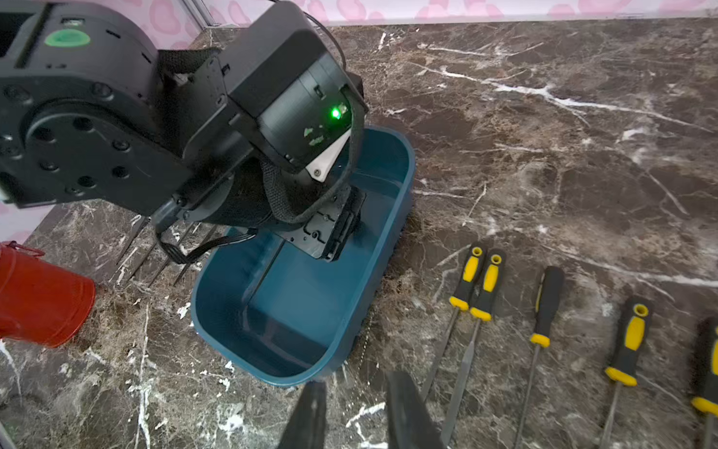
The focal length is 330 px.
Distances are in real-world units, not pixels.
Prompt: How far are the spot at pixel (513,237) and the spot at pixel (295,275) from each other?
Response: The actual distance between the spot at pixel (513,237) and the spot at pixel (295,275) is close to 22.6 centimeters.

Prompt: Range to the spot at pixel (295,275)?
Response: The spot at pixel (295,275) lies at roughly 36.1 centimeters from the camera.

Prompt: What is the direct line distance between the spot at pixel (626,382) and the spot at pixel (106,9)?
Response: The straight-line distance between the spot at pixel (626,382) and the spot at pixel (106,9) is 38.6 centimeters.

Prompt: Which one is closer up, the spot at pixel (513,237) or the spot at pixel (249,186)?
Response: Weighing the spot at pixel (513,237) against the spot at pixel (249,186) for camera distance, the nearer is the spot at pixel (249,186).

